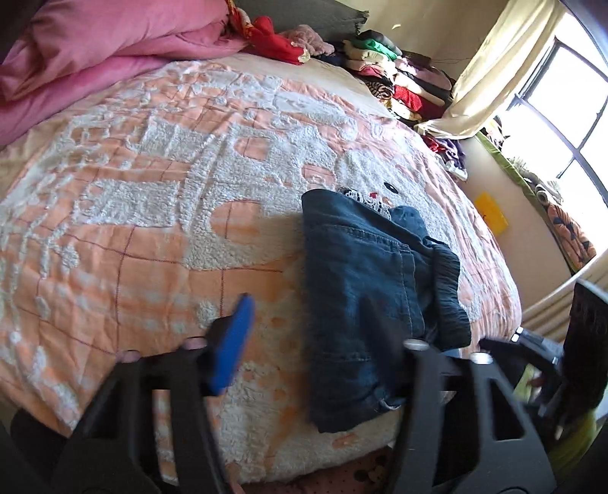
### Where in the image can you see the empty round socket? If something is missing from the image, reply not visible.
not visible

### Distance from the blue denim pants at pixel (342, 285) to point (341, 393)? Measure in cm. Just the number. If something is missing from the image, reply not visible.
7.5

